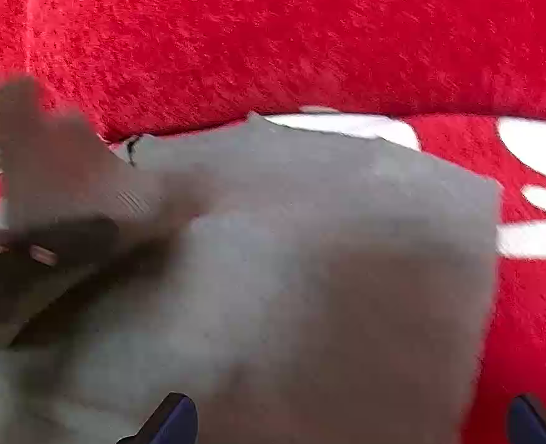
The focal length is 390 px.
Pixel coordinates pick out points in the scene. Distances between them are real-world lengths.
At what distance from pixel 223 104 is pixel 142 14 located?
0.10 metres

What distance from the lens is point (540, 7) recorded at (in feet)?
0.52

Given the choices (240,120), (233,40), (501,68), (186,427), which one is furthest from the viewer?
(240,120)

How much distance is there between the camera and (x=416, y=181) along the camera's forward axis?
0.21 m

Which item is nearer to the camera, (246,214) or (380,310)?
(380,310)

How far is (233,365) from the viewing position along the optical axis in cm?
15.4

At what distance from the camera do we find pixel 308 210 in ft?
0.69

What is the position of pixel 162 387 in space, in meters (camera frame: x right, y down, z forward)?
(-0.052, 0.070, 0.156)

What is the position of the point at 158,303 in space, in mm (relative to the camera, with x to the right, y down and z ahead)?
(-60, 40, 191)

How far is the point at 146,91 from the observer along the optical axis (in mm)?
308

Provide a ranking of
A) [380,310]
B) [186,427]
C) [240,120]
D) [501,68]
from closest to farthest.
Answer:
[186,427], [380,310], [501,68], [240,120]

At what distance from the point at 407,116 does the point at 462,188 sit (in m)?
0.08

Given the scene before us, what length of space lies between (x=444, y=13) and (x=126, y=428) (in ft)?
0.90

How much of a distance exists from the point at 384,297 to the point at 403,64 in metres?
0.15

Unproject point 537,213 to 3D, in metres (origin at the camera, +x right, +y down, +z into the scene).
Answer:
(0.147, -0.010, 0.182)

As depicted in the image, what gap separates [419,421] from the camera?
112 mm

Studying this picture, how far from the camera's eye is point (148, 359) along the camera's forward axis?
0.553 ft

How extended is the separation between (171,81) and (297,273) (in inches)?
8.04

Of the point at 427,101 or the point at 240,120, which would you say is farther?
the point at 240,120

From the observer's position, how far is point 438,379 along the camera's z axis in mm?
123

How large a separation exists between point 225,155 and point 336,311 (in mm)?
167

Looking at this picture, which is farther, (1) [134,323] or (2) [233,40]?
(2) [233,40]

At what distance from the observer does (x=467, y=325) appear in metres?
0.14
